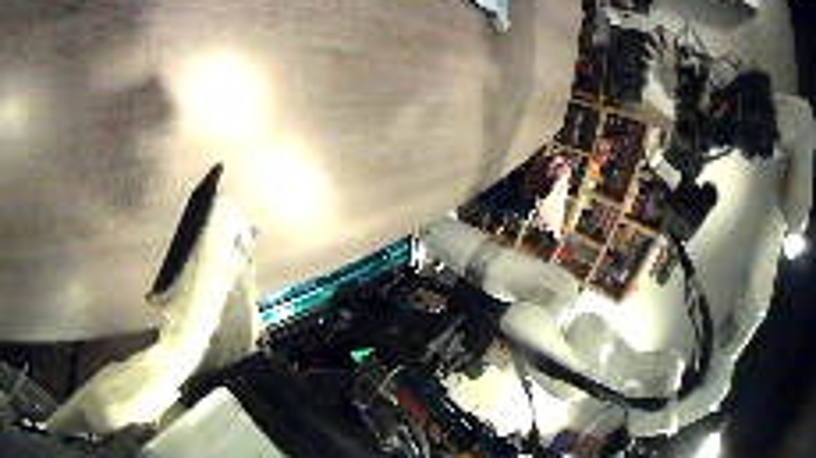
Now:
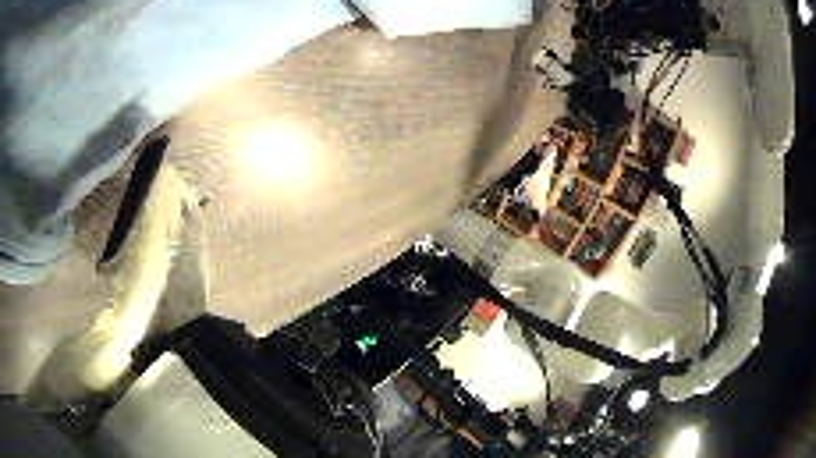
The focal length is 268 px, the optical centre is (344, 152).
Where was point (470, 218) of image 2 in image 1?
[460, 230]
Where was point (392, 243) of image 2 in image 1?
[363, 237]
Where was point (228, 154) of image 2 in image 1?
[209, 134]
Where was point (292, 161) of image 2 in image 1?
[256, 145]
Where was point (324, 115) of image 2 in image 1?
[280, 111]
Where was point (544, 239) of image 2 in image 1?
[565, 264]
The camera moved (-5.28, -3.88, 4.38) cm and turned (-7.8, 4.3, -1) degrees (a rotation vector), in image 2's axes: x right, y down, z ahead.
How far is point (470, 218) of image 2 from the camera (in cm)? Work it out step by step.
Match in image 1: (460, 230)
Lens distortion: too large to triangulate
Estimated depth ≈ 47.4 cm
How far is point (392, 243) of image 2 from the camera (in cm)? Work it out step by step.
Match in image 1: (363, 237)
Lens distortion: small
Without the rotation = (363, 237) rotated by (7.8, -4.3, 1) degrees = (341, 198)
Disparity in x = 341 - 392 = -51 px
Pixels from centre = 341 - 344 = -3 px
Depth = (focal length * move right - pixels from centre * move ahead) / disparity = (268 * (-5.28) - (-3) * 4.38) / (-51) = (-1415.04 - (-13.14)) / (-51) = -1401.9 / (-51) = 27.5 cm
